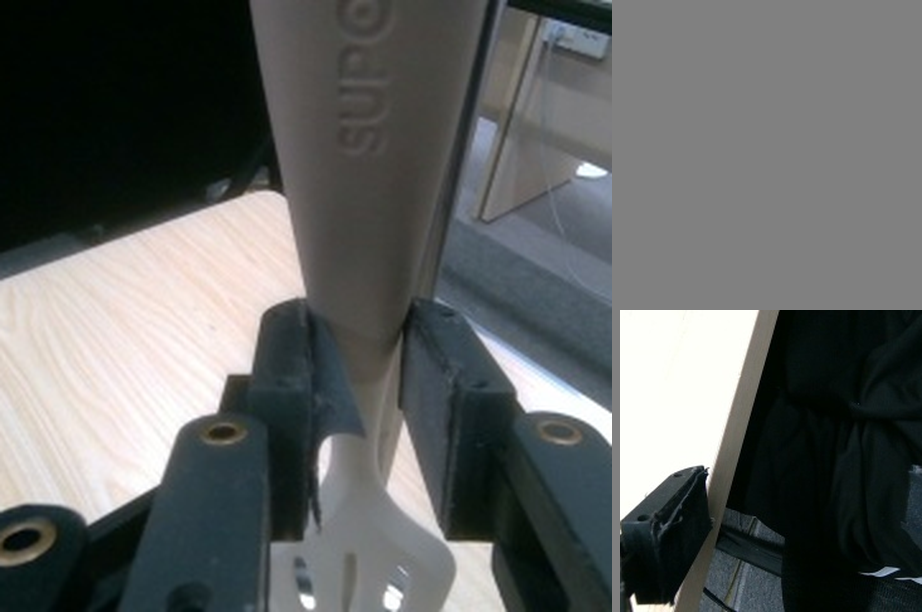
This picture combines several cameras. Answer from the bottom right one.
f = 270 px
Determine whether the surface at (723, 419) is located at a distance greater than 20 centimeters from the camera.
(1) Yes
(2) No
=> (2) No
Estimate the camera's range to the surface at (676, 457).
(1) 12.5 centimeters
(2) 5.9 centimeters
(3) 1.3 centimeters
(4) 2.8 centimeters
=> (1) 12.5 centimeters
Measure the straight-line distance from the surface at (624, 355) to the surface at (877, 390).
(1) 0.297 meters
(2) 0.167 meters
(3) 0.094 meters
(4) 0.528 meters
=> (2) 0.167 meters
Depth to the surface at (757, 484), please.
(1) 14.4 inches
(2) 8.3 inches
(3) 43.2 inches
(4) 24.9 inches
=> (2) 8.3 inches
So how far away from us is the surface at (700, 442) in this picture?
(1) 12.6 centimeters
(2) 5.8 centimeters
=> (1) 12.6 centimeters
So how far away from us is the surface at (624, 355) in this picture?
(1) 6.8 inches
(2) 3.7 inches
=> (1) 6.8 inches
